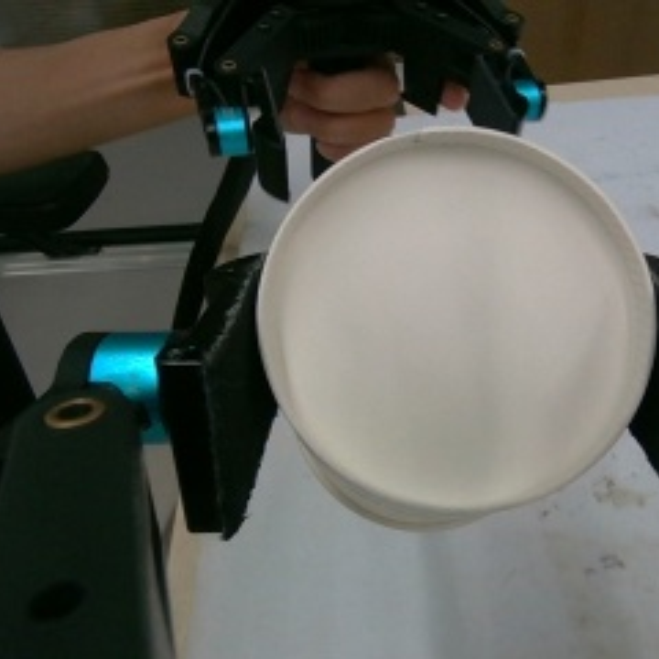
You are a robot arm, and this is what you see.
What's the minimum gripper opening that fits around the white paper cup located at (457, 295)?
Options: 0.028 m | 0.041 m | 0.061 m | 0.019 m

0.061 m

